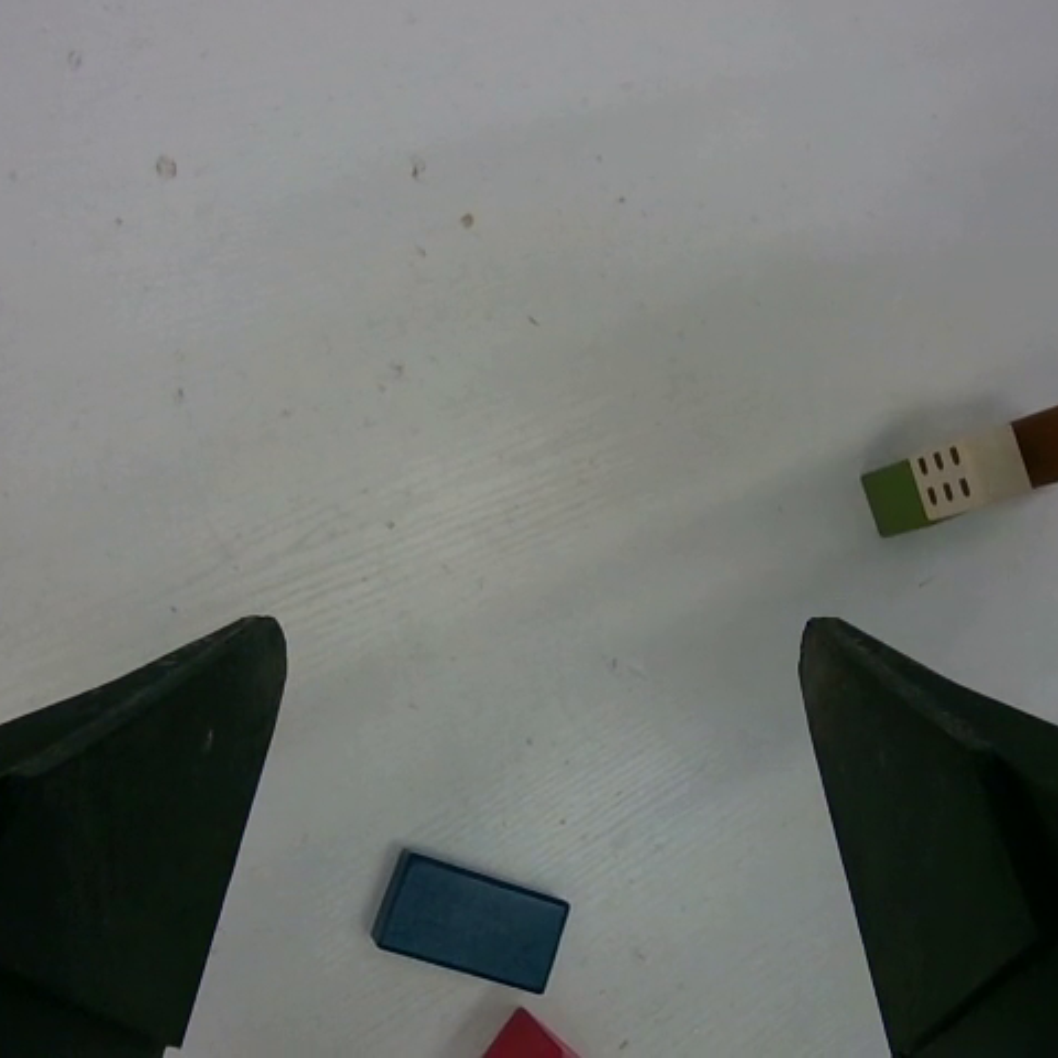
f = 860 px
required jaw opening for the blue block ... 3.0 centimeters
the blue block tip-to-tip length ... 6.0 centimeters
